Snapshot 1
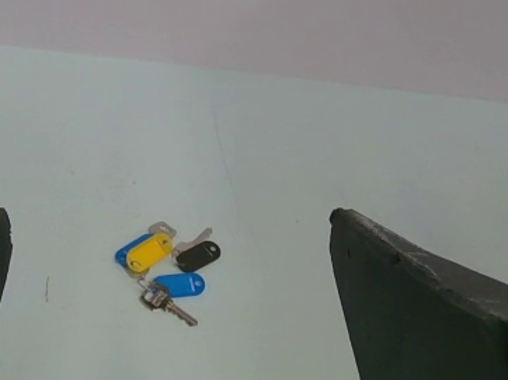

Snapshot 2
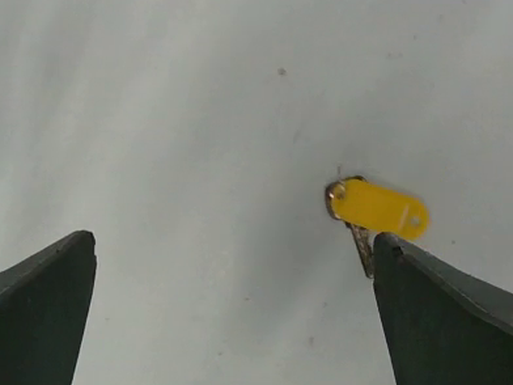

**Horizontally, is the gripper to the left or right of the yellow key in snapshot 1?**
right

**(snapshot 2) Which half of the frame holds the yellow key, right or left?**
right

